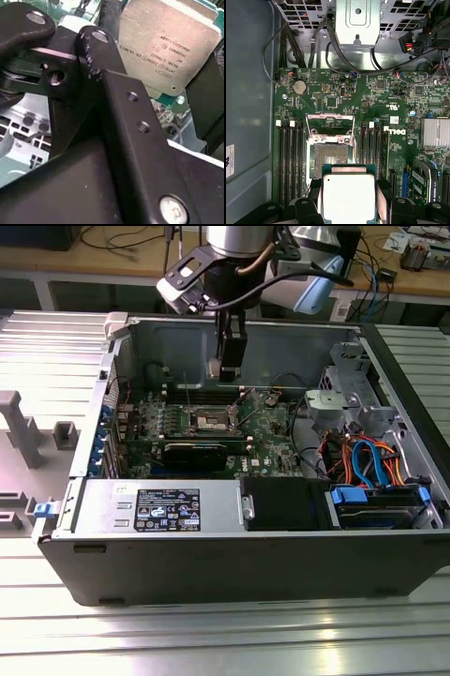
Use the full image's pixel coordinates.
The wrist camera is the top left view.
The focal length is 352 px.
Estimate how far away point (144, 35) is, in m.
0.14
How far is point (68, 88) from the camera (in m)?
0.11
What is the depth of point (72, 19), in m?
0.13
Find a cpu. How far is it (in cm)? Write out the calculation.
Pixel: (169, 37)
Edges: (120, 15), (204, 63)
Apparent size = √((204 − 120)² + (63 − 15)²) = 97 px
Physical size ≈ 4.2 cm
Depth = focal length × physical size ÷ apparent size = 352 × 4.2 ÷ 97 = 15.2 cm
